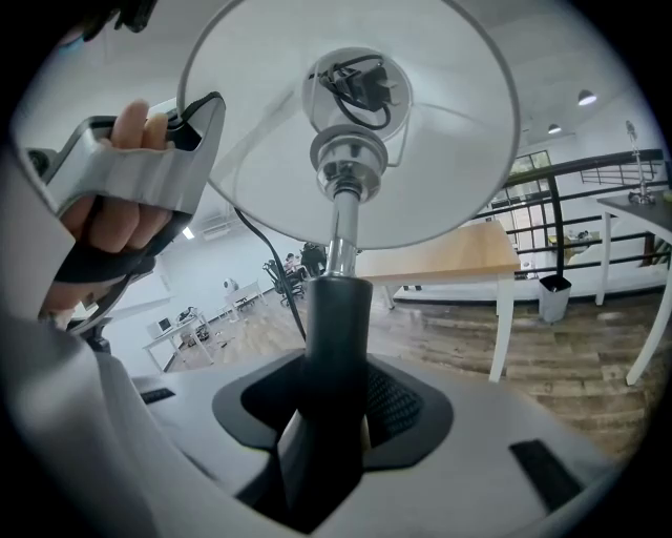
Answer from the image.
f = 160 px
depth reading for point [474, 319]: 1.07 m
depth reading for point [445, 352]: 0.94 m
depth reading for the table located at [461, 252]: 0.60 m
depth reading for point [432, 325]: 1.27 m
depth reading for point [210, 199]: 3.99 m
